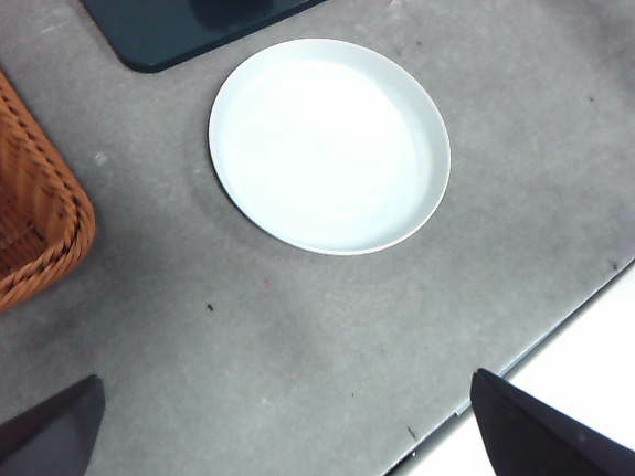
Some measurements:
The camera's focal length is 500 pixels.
With the gripper opened to 40 cm, will the plate fit between the fingers?
Answer: Yes
What depth does the camera see the wicker basket at, in centimeters? Answer in a sentence.
Answer: Relative to the camera, the wicker basket sits at a depth of 31.1 cm.
Say the depth of the plate. Measure in centimeters. Answer in a sentence.
Answer: Relative to the camera, the plate sits at a depth of 39.9 cm.
